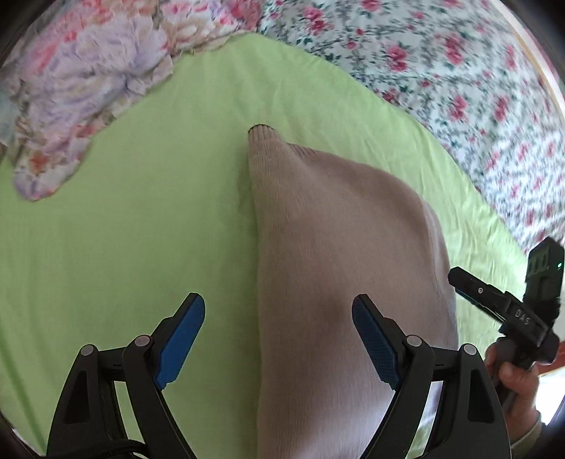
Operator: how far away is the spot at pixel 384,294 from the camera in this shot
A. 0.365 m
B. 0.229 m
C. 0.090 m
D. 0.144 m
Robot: D. 0.144 m
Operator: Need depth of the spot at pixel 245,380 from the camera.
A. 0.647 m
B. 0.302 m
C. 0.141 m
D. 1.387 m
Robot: C. 0.141 m
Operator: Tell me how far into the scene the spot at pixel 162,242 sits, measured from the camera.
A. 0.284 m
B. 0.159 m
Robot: B. 0.159 m
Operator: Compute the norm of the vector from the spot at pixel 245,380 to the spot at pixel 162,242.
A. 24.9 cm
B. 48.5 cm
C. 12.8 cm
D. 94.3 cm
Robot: C. 12.8 cm
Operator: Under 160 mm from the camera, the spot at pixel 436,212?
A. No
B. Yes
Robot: A. No
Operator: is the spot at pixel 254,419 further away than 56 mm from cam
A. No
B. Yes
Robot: B. Yes
